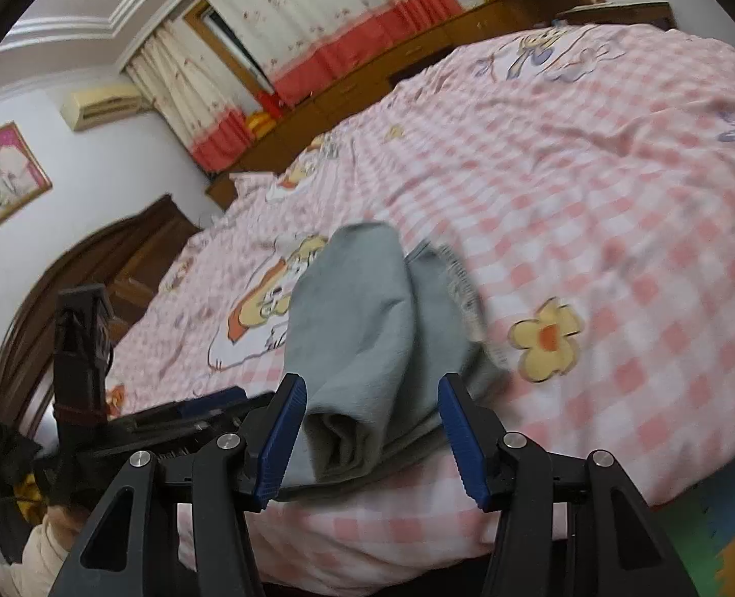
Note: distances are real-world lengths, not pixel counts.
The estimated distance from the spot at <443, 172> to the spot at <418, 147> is 136 millimetres.
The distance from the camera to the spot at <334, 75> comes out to 2079 millimetres.
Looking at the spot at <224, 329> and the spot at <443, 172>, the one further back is the spot at <224, 329>.
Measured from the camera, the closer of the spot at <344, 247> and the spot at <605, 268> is the spot at <605, 268>.
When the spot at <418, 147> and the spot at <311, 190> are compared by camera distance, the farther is the spot at <311, 190>.
